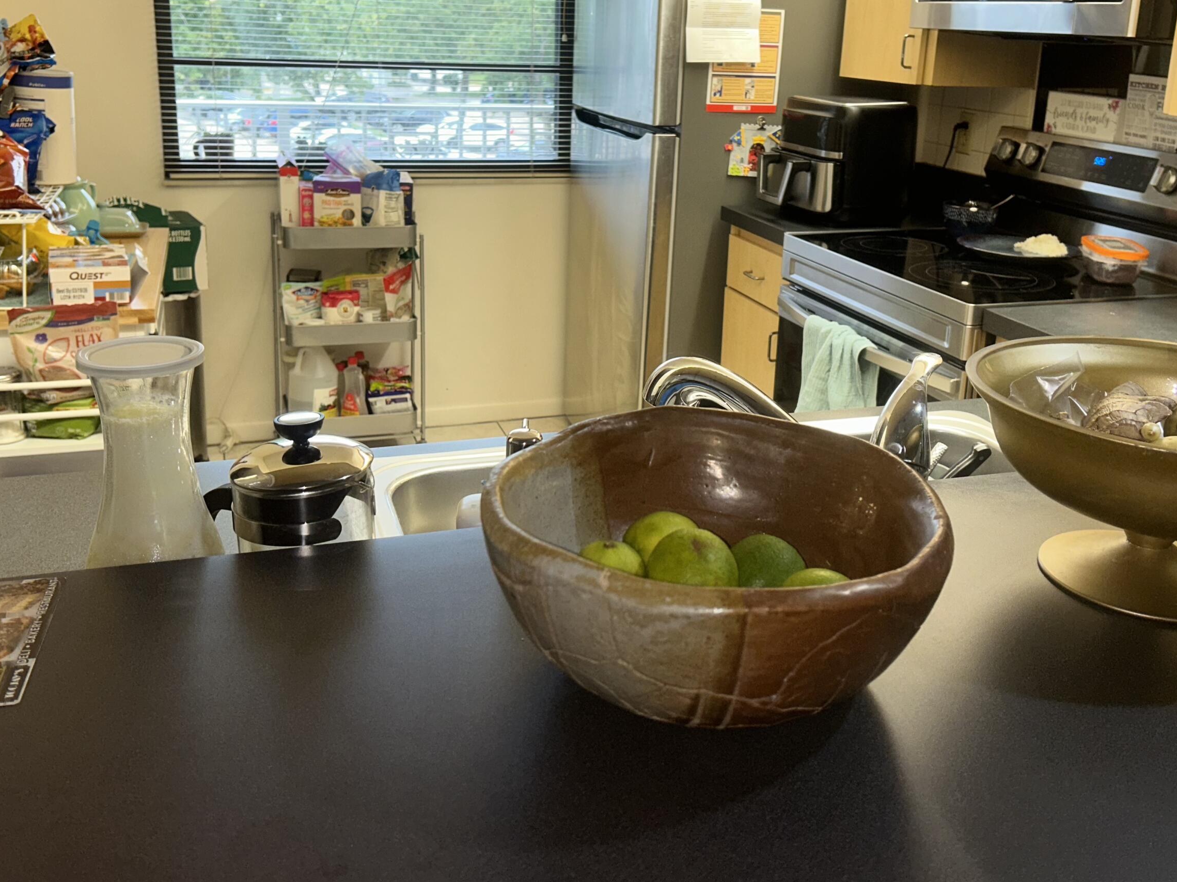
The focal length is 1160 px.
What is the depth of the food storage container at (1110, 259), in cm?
252.2
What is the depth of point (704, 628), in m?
0.616
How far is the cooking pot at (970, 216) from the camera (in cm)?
299.1
